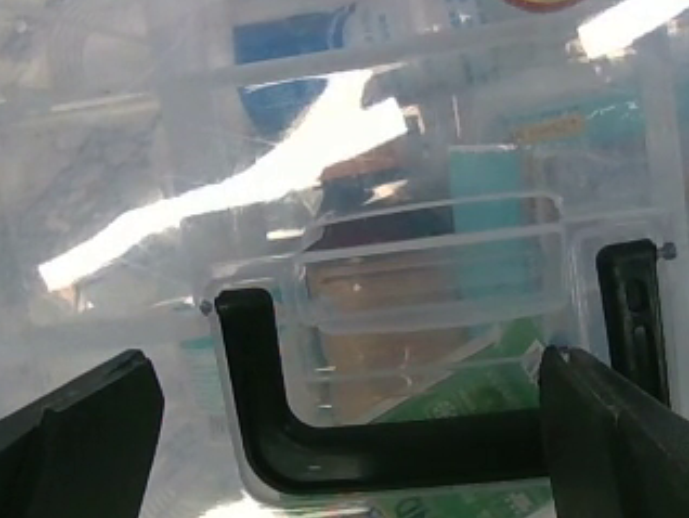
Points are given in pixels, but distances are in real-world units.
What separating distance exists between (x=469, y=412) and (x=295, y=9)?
16.8 centimetres

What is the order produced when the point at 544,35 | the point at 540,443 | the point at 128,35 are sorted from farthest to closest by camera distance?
the point at 128,35
the point at 544,35
the point at 540,443

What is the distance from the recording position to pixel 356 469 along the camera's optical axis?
0.16 metres

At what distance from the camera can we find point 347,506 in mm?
165

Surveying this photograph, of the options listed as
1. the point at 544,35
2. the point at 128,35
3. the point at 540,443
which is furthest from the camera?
the point at 128,35

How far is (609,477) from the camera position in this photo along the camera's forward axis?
10.5 cm

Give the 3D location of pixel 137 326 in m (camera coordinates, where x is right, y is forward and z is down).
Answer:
(-0.073, 0.306, 0.024)

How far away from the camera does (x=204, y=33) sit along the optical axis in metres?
0.28

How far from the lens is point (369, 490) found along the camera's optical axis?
158mm

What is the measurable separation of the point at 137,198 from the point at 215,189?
0.094 ft

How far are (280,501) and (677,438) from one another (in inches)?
3.48

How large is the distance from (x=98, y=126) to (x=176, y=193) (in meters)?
0.04

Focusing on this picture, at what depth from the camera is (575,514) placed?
12.5 centimetres

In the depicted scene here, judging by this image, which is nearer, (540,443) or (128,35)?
(540,443)

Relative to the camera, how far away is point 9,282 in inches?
12.35

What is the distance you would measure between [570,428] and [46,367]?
237mm

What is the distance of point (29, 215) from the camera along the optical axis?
30.8 cm

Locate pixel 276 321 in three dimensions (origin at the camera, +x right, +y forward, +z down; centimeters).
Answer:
(-1.3, 16.5, 1.2)

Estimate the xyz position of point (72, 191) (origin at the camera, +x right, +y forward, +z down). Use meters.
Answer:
(-0.095, 0.304, -0.024)

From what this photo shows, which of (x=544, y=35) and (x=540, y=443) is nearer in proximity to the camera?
(x=540, y=443)

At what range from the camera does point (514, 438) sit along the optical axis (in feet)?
0.51

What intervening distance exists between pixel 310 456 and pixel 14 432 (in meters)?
0.07
